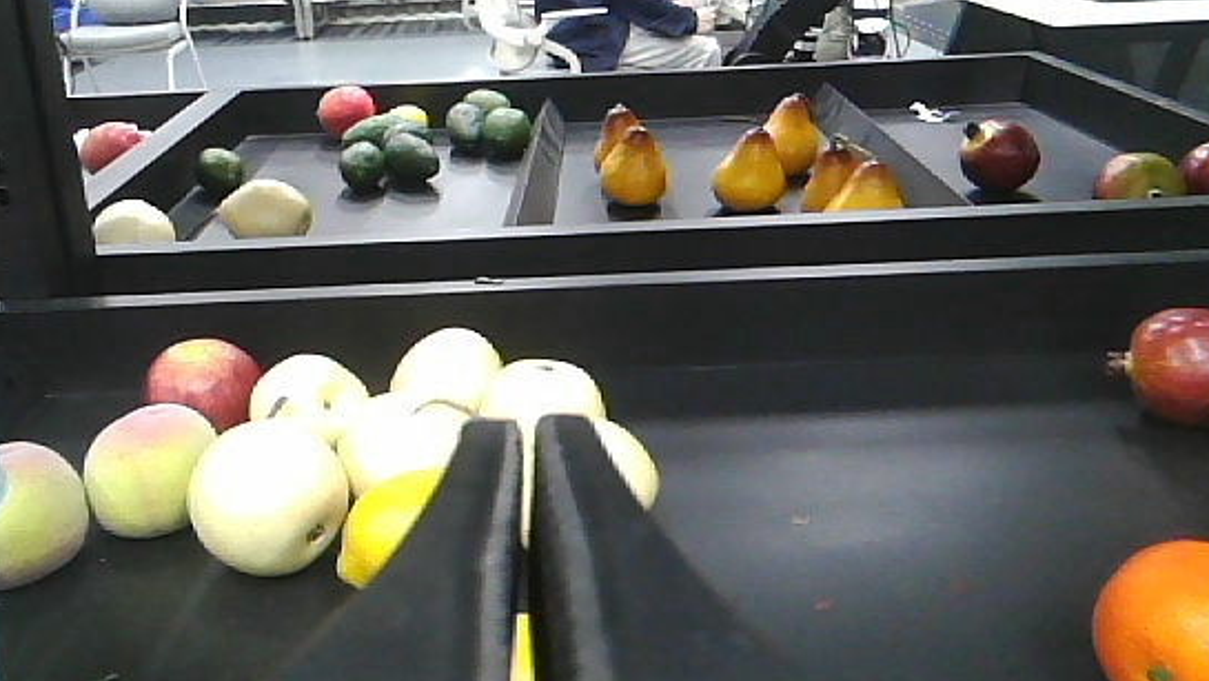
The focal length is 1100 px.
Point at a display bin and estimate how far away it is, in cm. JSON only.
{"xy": [910, 473], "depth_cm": 67.8}
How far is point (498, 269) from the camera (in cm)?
92.7
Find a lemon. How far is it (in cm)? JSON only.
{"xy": [387, 511], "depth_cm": 56.8}
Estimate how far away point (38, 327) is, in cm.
83.6
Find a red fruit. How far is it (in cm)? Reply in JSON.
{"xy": [1176, 362], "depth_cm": 68.5}
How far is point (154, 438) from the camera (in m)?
0.648
